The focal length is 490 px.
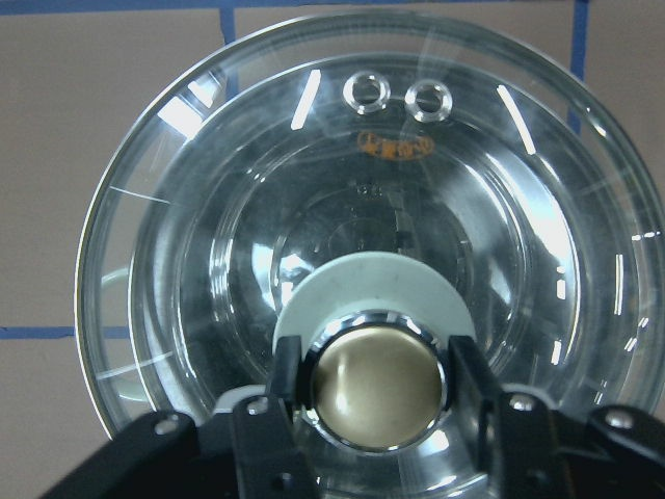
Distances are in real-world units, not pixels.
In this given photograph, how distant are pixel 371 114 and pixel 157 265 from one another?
117mm

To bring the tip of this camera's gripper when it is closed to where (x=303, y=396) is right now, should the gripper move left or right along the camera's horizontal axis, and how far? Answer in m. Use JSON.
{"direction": "left", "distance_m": 0.023}

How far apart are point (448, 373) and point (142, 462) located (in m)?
0.091

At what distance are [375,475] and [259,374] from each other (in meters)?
0.071

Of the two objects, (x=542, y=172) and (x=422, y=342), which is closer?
(x=422, y=342)

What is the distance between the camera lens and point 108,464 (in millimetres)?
91

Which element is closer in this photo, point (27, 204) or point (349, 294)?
point (349, 294)

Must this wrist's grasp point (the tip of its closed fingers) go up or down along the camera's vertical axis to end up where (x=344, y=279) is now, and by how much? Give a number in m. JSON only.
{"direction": "up", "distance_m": 0.028}

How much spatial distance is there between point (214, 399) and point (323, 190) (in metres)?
0.108

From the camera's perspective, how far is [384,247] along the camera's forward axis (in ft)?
0.731

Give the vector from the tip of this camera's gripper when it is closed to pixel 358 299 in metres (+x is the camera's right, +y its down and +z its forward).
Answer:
(-0.005, -0.021, 0.003)

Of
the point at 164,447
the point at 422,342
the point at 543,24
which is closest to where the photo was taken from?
the point at 164,447

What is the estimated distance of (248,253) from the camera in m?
0.229

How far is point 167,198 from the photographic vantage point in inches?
8.40

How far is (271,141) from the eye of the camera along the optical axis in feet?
0.724

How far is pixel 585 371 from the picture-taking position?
0.224 metres

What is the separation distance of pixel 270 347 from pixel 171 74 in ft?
0.697

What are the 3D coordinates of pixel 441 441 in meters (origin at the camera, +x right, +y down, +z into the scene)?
(0.042, 0.081, 0.205)

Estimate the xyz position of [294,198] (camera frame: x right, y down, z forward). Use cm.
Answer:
(-2.2, -2.4, 23.0)

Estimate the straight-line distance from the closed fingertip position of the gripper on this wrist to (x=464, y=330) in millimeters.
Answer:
35

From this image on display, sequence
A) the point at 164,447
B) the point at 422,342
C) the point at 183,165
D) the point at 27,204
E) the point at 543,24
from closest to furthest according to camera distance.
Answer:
the point at 164,447, the point at 422,342, the point at 183,165, the point at 543,24, the point at 27,204

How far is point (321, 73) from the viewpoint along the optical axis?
0.208 m

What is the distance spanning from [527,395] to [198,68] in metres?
0.171

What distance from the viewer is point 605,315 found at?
0.221m

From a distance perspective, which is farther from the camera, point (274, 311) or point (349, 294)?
point (274, 311)

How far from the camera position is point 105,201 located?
204 millimetres

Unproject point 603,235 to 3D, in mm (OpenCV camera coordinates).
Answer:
(116, -6, 215)
